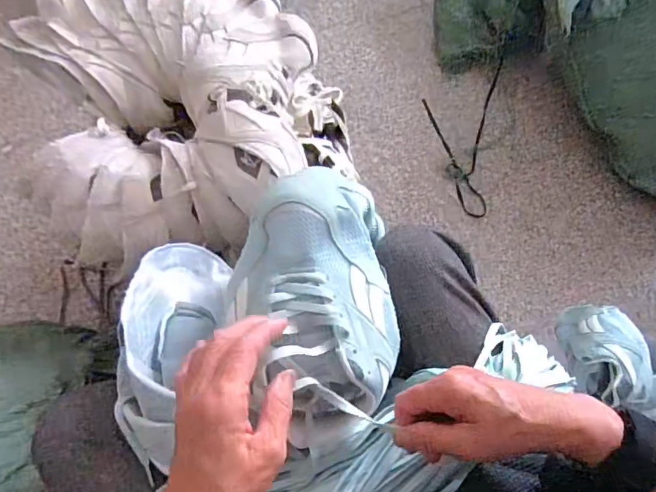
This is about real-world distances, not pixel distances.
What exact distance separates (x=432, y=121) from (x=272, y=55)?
1.775 ft

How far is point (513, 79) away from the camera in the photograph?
47.96 inches

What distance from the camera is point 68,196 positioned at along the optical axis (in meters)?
0.68

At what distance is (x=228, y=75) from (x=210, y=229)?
210 millimetres

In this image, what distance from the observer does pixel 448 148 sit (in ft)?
3.75

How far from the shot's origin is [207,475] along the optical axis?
0.29 meters

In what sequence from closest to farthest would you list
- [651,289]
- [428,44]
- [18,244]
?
[651,289]
[18,244]
[428,44]

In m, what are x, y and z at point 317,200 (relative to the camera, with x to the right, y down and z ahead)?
(-0.006, -0.037, 0.434)

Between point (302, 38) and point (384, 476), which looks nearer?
point (384, 476)

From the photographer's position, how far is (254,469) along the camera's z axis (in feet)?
0.96

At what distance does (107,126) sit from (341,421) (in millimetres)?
534

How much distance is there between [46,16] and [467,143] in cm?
80.2

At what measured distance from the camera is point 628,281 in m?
0.92

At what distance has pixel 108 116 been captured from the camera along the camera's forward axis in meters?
0.76

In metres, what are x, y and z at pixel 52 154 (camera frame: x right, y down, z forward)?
(-0.340, -0.108, 0.696)

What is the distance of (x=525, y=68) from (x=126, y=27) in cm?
90.2

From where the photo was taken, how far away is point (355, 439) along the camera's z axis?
40.5cm

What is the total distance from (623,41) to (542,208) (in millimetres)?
351

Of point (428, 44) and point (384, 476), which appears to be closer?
point (384, 476)

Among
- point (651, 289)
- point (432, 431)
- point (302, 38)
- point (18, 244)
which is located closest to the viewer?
point (432, 431)

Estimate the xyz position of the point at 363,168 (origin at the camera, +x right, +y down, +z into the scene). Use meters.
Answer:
(0.092, -0.172, 1.147)

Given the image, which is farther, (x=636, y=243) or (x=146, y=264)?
(x=636, y=243)

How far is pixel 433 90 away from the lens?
1.23m
